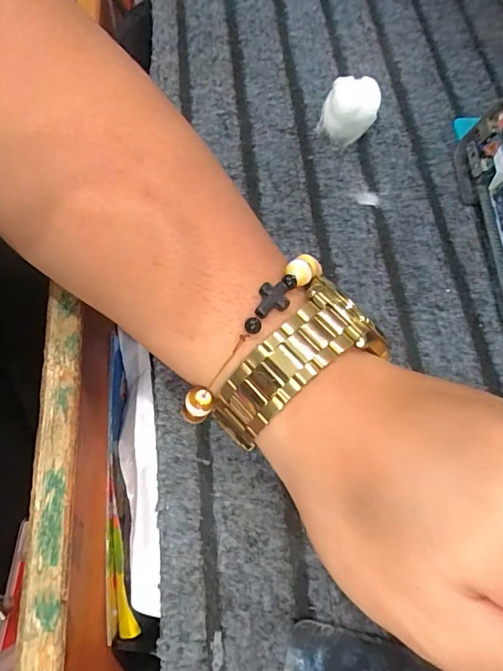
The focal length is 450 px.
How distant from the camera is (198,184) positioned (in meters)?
0.177

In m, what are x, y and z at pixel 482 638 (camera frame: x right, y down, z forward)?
(0.058, 0.075, 0.111)

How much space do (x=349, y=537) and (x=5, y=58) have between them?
213mm

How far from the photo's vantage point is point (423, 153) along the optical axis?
0.277 meters

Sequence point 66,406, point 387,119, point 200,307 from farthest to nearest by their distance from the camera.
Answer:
point 387,119, point 66,406, point 200,307

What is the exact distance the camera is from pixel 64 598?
0.174m

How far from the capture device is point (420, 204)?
0.261 metres

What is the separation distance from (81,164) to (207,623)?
180 millimetres

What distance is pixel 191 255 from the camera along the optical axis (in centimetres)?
16.2

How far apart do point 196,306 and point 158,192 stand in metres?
0.047

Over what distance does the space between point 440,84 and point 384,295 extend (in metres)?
0.178

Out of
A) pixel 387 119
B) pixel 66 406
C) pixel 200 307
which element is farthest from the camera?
pixel 387 119

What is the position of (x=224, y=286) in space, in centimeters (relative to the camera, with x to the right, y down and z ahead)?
(-1.0, -1.7, 15.7)

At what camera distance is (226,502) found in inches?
7.41

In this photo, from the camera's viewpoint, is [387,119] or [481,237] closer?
[481,237]

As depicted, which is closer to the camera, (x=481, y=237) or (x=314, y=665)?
(x=314, y=665)

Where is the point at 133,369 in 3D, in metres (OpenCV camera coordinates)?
(-0.075, 0.022, 0.283)

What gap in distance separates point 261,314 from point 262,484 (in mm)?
82

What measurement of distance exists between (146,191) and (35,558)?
0.150 metres

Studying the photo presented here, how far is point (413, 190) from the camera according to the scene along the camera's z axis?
0.871ft

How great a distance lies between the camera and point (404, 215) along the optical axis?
25.7 centimetres

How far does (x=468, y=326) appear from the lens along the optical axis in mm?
231

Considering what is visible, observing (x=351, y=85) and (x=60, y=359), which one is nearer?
(x=60, y=359)
